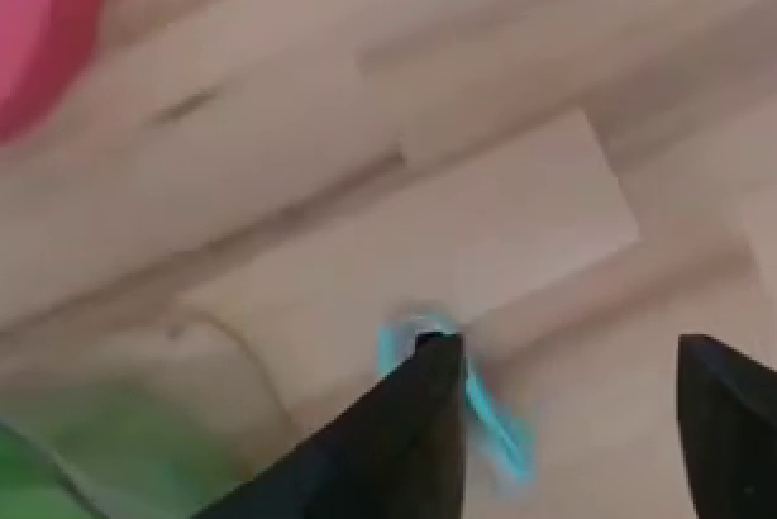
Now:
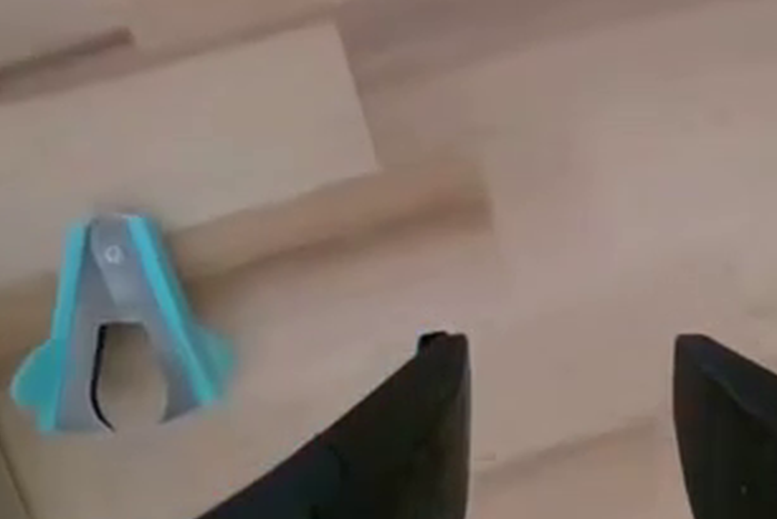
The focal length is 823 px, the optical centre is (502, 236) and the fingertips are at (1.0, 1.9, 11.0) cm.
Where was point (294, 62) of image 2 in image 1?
[550, 152]
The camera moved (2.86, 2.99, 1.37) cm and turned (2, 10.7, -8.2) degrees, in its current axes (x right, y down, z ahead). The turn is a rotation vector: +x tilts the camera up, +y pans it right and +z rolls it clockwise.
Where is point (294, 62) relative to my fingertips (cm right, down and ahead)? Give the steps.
Same point in image 1: (550, 152)
Lens distortion: small
Without the rotation = (550, 152) rotated by (-2, -10.7, 8.2) degrees = (406, 177)
Disparity in y = 177 − 62 = 115 px
Pixels from centre = 177 − 236 = -59 px
Depth = (focal length × move down − pixels from centre × move ahead) ÷ disparity = (823 × 2.99 − (-59) × 1.37) ÷ 115 = (2460.77 − (-80.83)) ÷ 115 = 2541.6 ÷ 115 = 22.1 cm
Right of the camera = (x − centre x) × depth ÷ focal length = (294 − 502) × 22.1 ÷ 823 = -5.6 cm
Down from the camera = (y − centre y) × depth ÷ focal length = (62 − 236) × 22.1 ÷ 823 = -4.7 cm
Offset = (right, down, depth) − fingertips = (-5.6, -4.7, 22.1) − (1.0, 1.9, 11.0) = (-6.6, -6.6, 11.1) cm
Is that point where the fingertips would close? no
